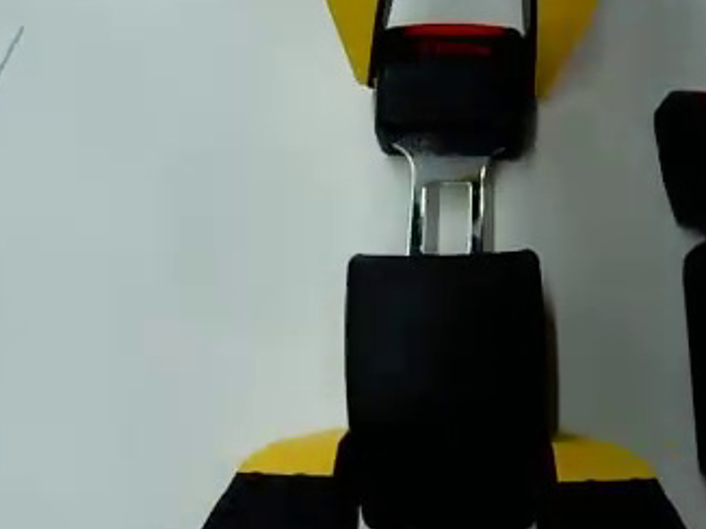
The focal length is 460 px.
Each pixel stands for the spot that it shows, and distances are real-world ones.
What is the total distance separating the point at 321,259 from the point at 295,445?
0.222 ft

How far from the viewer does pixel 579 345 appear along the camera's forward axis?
126mm

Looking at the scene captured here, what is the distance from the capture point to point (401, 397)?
0.103 metres

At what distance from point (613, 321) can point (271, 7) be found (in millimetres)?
196

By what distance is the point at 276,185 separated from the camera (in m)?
0.163

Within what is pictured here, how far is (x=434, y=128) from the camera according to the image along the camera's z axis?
0.451ft

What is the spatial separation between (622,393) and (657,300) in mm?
32

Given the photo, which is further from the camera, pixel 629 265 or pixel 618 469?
pixel 629 265

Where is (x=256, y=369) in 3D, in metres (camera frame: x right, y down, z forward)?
(-0.033, 0.035, 0.148)

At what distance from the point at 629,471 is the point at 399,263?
0.236 feet

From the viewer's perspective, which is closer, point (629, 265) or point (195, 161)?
point (629, 265)

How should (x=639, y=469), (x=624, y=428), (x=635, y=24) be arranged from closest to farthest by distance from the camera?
(x=639, y=469), (x=624, y=428), (x=635, y=24)

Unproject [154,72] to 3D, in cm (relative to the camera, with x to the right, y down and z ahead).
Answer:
(-10.1, -8.8, 19.7)

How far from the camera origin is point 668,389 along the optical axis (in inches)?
4.52

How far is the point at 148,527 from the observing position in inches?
5.60

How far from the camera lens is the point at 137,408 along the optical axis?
15.4 cm

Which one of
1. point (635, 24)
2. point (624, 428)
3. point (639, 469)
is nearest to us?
point (639, 469)

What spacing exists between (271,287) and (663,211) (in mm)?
135

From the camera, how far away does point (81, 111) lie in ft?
0.670

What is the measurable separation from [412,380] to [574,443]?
0.040 m

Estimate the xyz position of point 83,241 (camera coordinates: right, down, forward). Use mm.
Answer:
(-121, -6, 180)

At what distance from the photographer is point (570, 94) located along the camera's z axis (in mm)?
146

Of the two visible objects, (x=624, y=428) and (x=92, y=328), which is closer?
(x=624, y=428)
